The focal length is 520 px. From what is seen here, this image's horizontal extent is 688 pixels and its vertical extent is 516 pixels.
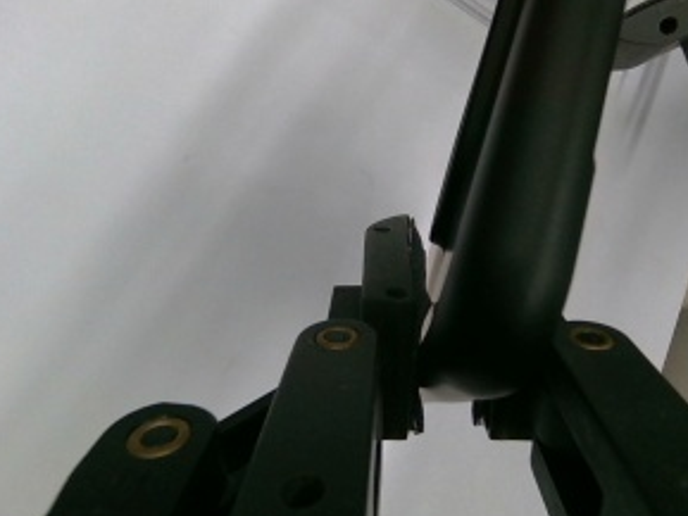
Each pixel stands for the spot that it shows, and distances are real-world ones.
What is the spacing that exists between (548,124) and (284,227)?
0.593 ft

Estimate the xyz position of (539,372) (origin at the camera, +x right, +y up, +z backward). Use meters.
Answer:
(0.031, -0.018, -0.078)

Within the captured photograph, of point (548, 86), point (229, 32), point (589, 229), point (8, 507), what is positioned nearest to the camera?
point (548, 86)

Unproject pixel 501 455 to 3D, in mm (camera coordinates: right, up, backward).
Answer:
(74, -93, -236)

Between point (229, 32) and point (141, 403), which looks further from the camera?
point (229, 32)

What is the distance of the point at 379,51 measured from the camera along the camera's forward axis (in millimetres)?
267

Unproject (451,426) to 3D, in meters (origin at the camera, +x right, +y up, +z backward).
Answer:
(0.050, -0.078, -0.234)

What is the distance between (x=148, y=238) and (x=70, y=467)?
0.300 feet

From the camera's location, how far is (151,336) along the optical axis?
21.8 centimetres

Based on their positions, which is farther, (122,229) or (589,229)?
(589,229)

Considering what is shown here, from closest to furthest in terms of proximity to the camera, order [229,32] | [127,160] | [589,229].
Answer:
[127,160], [229,32], [589,229]

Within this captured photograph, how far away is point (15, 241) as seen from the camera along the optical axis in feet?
0.707

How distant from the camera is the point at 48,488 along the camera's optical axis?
0.657ft

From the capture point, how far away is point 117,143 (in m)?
0.231

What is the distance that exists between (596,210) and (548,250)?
0.792 feet

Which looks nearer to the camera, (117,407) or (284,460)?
(284,460)

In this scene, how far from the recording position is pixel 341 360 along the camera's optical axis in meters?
0.074

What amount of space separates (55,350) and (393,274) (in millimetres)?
169

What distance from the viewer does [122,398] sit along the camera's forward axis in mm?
211

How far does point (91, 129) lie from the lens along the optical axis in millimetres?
230

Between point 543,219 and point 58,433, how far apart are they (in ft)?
0.673

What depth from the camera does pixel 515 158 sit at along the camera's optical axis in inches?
2.62

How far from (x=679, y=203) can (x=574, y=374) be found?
28.6 cm
